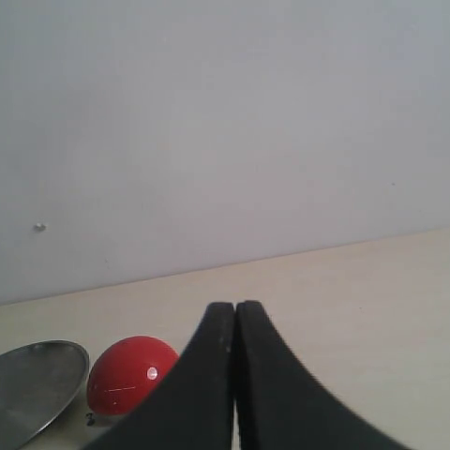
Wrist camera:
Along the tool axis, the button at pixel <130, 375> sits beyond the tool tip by 232 mm.
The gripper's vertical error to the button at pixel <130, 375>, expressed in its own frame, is 208 mm down.
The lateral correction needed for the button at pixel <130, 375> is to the left.
